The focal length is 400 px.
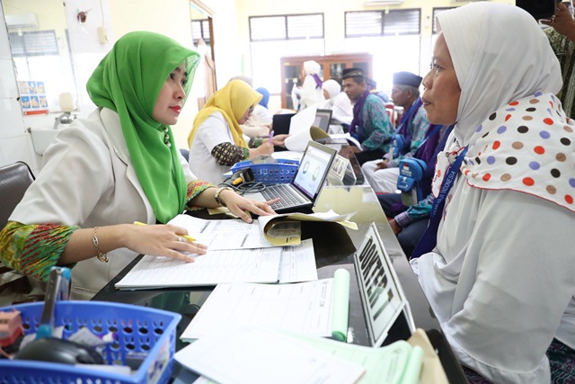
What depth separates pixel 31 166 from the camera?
2293 millimetres

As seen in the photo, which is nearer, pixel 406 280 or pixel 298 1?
pixel 406 280

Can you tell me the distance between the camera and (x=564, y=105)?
186cm

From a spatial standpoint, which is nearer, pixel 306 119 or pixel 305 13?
pixel 306 119

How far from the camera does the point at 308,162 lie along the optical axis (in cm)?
153

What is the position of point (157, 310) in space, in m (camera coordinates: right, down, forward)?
(-0.17, 0.16, 0.54)

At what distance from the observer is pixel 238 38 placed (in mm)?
9055

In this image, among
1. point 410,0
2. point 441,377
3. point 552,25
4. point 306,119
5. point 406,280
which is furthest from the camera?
point 410,0

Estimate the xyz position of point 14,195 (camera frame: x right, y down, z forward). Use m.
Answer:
(-0.89, 0.01, 1.31)

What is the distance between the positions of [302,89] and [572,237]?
6.52 metres

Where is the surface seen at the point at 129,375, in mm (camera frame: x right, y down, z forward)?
(-162, 188, 411)

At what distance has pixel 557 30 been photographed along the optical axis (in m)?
1.74

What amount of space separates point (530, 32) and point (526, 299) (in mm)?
664

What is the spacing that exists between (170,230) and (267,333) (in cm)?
44

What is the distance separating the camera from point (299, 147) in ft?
8.04

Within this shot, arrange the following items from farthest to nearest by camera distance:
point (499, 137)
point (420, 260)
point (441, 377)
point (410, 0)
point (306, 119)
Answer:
point (410, 0), point (306, 119), point (420, 260), point (499, 137), point (441, 377)

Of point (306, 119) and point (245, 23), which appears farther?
point (245, 23)

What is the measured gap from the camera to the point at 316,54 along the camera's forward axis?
8445 mm

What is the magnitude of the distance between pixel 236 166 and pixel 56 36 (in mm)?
1606

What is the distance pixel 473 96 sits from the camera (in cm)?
107

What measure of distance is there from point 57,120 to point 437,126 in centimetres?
221

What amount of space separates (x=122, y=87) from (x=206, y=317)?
0.88 m

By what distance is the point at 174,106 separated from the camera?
1323 millimetres
